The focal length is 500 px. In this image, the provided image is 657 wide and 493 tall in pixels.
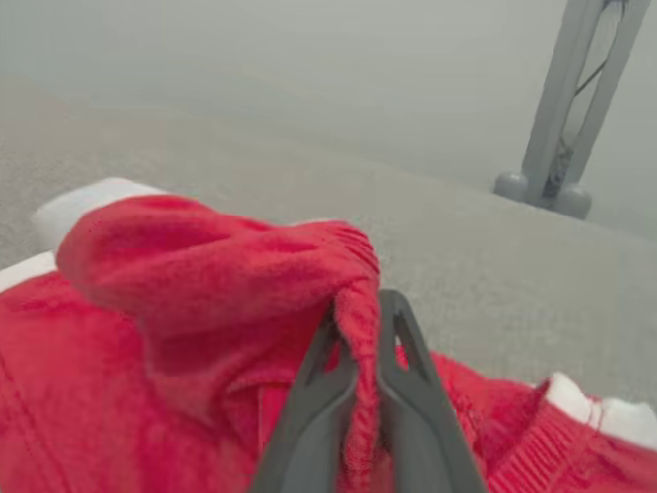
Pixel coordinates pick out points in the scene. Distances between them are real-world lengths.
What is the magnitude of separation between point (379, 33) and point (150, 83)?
1.231 ft

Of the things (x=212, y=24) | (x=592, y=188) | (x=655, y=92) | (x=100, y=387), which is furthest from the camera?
(x=212, y=24)

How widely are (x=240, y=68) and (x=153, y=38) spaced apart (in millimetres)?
141

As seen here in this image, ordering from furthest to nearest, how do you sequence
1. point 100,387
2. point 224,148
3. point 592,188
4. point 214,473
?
point 592,188, point 224,148, point 100,387, point 214,473

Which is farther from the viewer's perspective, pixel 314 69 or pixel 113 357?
pixel 314 69

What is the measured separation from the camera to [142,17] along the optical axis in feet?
2.25

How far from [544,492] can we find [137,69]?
0.77 meters

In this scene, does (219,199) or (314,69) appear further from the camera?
(314,69)

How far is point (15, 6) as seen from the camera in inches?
30.41

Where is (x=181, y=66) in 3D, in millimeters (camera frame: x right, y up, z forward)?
(-207, 255, 705)

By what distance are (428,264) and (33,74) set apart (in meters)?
0.85

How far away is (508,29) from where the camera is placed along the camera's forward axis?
1.628ft

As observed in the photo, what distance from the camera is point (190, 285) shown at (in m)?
0.11

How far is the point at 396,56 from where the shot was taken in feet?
1.85

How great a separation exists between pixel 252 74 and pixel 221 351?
1.967 ft

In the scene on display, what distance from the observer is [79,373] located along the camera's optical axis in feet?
0.66

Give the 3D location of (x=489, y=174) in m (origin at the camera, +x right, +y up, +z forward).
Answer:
(0.197, 0.088, 0.601)

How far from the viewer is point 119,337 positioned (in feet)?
0.69

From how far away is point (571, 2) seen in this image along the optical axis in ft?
1.50

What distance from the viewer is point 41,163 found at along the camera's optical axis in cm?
33.5

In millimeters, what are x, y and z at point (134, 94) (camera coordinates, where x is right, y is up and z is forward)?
(-298, 234, 773)

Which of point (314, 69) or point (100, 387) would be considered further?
point (314, 69)

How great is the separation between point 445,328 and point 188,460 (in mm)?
120
